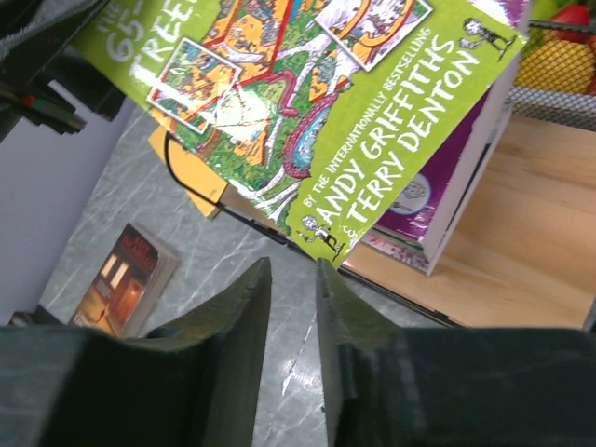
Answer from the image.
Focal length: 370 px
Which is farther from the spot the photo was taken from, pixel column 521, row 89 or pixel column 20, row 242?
Pixel column 20, row 242

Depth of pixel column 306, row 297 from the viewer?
0.460 meters

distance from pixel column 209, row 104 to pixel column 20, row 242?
0.651 meters

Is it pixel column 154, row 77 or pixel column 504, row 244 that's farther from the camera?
Pixel column 504, row 244

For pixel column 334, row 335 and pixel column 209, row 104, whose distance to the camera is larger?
Pixel column 209, row 104

